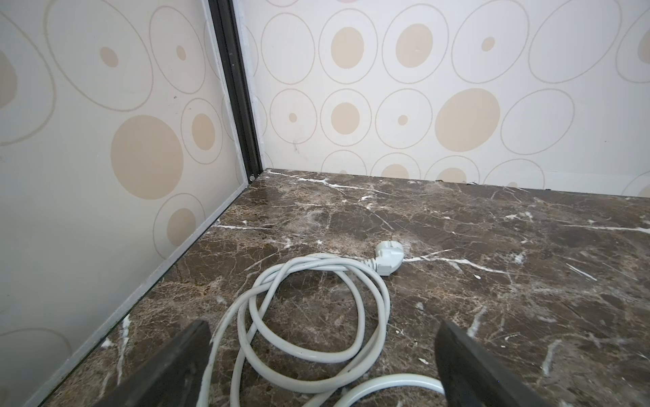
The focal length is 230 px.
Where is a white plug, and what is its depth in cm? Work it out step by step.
Pixel: (389, 250)
Endpoints: (376, 247), (398, 266)
Size in pixels = sqrt((398 - 376)**2 + (266 - 247)**2) = 29 px
Actual size ~ 3.1 cm
Distance from the camera = focal length * actual size / size in pixels = 230 * 3.1 / 29 = 24.6 cm
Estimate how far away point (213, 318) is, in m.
0.227
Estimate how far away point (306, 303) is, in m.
0.238
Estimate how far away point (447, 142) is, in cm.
44.1
